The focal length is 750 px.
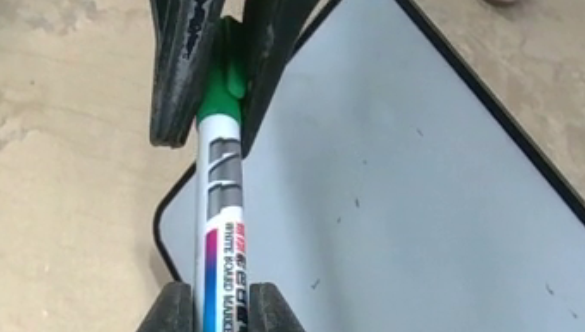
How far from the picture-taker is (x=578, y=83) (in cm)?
63.6

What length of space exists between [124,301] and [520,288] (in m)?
0.244

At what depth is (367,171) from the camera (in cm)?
36.8

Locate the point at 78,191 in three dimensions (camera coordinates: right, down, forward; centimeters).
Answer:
(-14.5, 1.8, 49.4)

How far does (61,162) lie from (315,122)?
207mm

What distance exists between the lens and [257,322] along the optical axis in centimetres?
12.0

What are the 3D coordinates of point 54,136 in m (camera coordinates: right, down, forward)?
(-0.168, -0.020, 0.515)

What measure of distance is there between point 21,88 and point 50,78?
2.3 cm

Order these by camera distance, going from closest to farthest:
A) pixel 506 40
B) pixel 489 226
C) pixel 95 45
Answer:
pixel 489 226 < pixel 95 45 < pixel 506 40

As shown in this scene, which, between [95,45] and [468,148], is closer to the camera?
[468,148]

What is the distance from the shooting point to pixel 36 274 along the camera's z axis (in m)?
0.454

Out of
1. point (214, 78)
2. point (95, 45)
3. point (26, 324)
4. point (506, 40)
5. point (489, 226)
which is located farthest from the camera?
point (506, 40)

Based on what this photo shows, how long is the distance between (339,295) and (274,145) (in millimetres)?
88

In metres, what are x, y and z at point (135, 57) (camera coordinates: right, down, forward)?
(-0.121, -0.082, 0.570)

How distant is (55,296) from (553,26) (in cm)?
47.4

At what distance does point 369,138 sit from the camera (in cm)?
36.8

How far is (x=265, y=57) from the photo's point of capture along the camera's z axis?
17.3 cm

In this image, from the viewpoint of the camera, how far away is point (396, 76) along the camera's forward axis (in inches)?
14.26

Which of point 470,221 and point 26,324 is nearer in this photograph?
point 470,221

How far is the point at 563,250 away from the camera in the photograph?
30.8 centimetres

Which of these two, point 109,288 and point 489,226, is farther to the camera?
point 109,288

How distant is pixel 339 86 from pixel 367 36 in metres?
0.027

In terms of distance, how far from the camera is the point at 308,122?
0.392 metres
